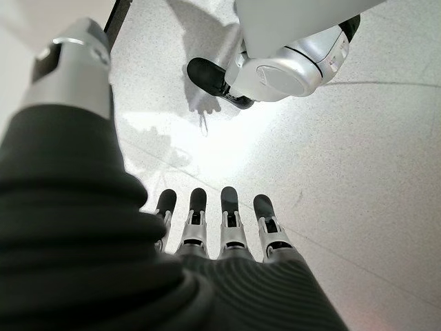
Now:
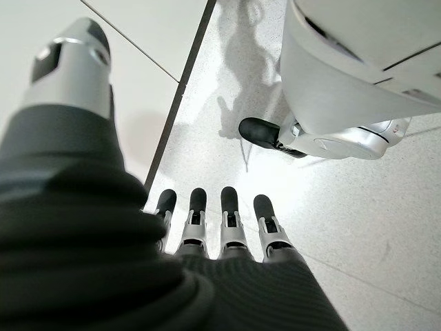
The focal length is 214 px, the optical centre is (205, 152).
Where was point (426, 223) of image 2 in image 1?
[334, 177]
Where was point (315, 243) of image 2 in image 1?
[244, 189]
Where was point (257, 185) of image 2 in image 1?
[199, 133]
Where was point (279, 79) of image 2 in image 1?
[236, 20]
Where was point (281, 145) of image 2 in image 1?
[227, 92]
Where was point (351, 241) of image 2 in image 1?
[273, 189]
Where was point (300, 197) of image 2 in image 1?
[237, 148]
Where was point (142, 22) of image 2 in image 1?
out of view
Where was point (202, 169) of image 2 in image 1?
[143, 110]
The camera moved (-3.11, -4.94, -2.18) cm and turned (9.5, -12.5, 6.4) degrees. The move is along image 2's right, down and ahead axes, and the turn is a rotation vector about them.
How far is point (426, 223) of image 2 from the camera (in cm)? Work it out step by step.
Match in image 1: (334, 177)
Lens distortion: too large to triangulate
Depth by eye ≈ 48.9 cm
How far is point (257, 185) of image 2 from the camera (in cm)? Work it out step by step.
Match in image 1: (199, 133)
Lens distortion: small
Without the rotation = (199, 133) rotated by (-9.5, 12.5, -6.4) degrees = (246, 167)
Disparity in y = 167 − 185 = -18 px
Pixels from centre = 167 − 152 = 15 px
Depth = (focal length × move down − pixels from centre × move ahead) / disparity = (214 × (-4.94) − 15 × (-2.18)) / (-18) = (-1057.16 − (-32.7)) / (-18) = -1024.46 / (-18) = 56.9 cm
